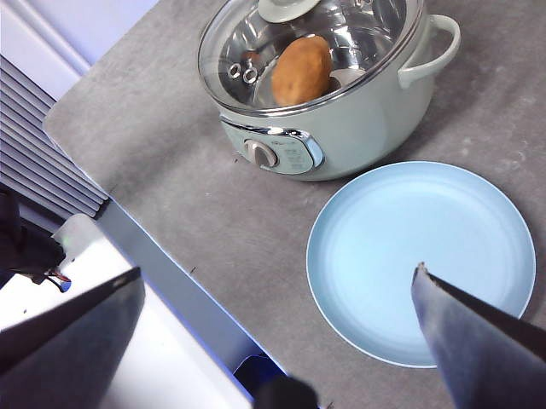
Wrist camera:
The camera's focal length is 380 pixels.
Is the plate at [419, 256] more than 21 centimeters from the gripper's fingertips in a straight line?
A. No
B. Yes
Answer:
B
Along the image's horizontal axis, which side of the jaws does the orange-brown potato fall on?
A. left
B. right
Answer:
B
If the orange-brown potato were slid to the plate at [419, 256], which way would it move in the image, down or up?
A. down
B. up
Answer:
A
